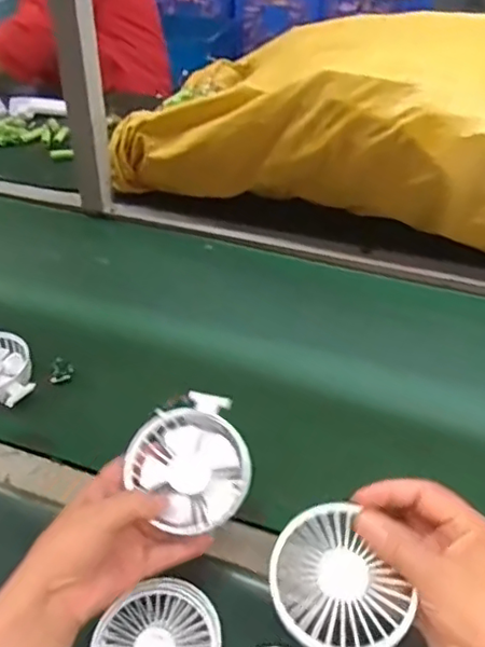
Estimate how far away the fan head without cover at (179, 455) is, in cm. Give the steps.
Edges: (189, 391), (189, 536)
Real span: about 10.9 cm
Span in pixels = 536 - 391 = 145 px
Focal length: about 640 px
Distance from the camera = focal length * real span / span in pixels = 640 * 10.9 / 145 = 48.1 cm
